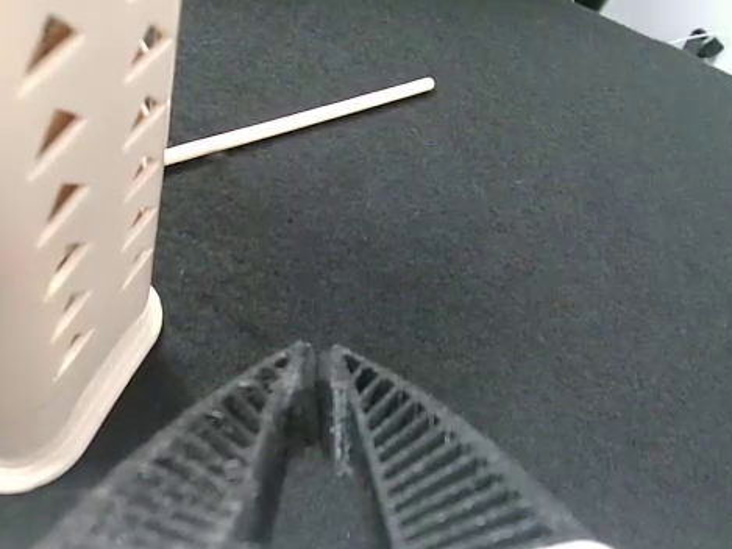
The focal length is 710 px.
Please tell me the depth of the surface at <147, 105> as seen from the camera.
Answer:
Around 14.0 cm.
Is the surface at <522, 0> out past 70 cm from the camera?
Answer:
No.
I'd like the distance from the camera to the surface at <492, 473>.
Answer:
Around 9.7 cm.
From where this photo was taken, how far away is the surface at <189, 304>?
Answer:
Around 21.7 cm.
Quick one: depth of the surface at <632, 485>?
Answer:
Around 22.4 cm.
